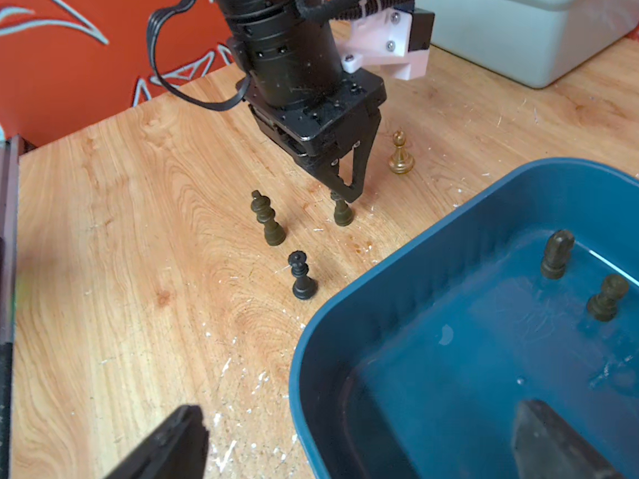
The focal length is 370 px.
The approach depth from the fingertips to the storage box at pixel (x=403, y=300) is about 13.9 cm.
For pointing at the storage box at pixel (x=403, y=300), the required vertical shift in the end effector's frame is down.
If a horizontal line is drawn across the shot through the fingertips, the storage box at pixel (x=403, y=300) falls above it.
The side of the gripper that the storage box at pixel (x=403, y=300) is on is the right.
